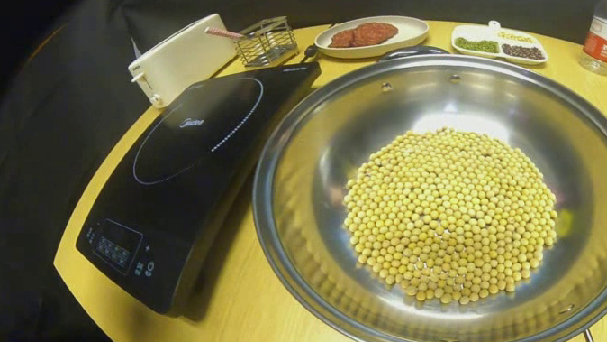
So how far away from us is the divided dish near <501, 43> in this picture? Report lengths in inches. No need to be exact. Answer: 15
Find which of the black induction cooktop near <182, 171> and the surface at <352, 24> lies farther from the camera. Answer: surface at <352, 24>
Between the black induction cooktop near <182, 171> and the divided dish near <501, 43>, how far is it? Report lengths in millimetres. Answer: 518
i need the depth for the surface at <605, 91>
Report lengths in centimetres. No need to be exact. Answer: 24
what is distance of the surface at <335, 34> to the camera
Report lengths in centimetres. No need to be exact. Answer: 53
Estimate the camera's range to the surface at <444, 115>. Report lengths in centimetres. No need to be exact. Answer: 23
